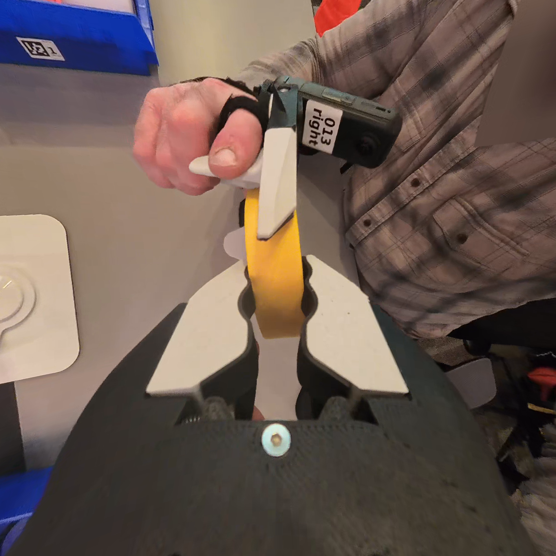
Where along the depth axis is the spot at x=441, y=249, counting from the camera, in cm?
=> 34.8 centimeters
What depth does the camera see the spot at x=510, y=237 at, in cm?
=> 28.1 centimeters
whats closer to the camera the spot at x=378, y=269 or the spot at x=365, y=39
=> The spot at x=365, y=39
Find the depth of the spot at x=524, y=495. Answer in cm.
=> 24.9 centimeters
